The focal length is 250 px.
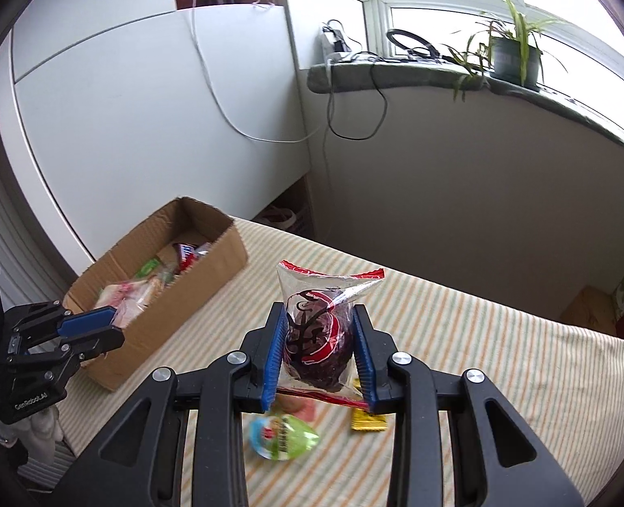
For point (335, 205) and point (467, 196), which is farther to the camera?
point (335, 205)

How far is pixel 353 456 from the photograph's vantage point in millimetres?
146

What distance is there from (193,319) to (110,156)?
11.47 inches

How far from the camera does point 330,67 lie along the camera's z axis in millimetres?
488

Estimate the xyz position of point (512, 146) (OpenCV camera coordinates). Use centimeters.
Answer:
(42.2, -22.2, 36.5)

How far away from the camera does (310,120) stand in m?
0.619

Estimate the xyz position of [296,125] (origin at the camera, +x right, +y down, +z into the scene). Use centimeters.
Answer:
(-4.3, -35.2, 62.6)

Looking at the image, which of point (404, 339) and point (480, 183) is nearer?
point (404, 339)

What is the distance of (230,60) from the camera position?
0.383 m

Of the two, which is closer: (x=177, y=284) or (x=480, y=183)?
(x=177, y=284)

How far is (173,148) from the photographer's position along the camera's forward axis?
372 millimetres

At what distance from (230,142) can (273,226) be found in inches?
13.01

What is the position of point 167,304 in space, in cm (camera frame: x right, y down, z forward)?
(-14.7, 5.3, 22.2)

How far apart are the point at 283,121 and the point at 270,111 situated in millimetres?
57

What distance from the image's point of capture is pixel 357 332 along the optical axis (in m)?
0.098

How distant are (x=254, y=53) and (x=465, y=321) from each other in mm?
622

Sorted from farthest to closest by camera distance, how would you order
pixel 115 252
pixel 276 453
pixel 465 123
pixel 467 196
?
pixel 467 196, pixel 465 123, pixel 115 252, pixel 276 453

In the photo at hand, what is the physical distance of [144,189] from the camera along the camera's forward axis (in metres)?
0.353

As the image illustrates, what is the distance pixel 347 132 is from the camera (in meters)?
0.585

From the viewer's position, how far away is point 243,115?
47.5 centimetres

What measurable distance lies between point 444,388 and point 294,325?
6.6 centimetres

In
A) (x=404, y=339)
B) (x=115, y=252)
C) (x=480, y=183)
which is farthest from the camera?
(x=480, y=183)

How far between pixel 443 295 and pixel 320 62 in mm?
708
